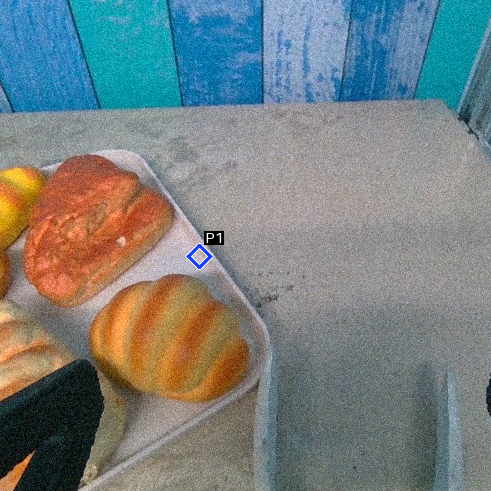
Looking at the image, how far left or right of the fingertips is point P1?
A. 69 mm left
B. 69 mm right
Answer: A
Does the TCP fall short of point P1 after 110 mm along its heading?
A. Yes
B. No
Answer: A
